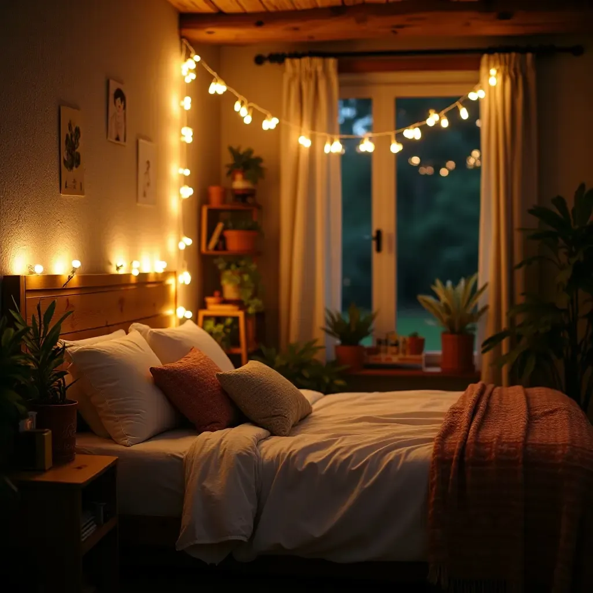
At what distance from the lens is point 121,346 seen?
326cm

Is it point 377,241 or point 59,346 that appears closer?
point 59,346

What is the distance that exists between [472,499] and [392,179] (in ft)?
10.9

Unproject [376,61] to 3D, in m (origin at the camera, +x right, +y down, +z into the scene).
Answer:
(0.56, -1.65, 5.55)

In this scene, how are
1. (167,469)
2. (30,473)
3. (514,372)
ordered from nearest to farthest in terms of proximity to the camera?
(30,473) < (167,469) < (514,372)

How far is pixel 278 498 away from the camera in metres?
2.89

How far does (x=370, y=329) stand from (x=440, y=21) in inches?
83.8

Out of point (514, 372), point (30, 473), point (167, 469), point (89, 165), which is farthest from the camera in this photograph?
point (514, 372)

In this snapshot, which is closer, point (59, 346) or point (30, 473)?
point (30, 473)

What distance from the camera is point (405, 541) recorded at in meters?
2.80

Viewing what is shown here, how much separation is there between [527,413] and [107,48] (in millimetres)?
2544

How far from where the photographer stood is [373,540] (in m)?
2.83

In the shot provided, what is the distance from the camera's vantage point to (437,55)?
18.0 ft

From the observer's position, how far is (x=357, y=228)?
5.75 metres

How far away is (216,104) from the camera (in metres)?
5.65

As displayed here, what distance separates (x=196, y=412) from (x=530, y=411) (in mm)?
1409

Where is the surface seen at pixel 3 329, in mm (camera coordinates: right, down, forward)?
(-1008, 114, 2723)

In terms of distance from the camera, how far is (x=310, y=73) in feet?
18.0

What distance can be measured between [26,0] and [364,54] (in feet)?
9.69

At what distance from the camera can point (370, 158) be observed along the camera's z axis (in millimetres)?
5746

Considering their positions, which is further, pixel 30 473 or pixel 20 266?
pixel 20 266

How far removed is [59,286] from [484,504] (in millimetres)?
1834

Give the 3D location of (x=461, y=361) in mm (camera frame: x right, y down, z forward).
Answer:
(1116, 437, 5367)
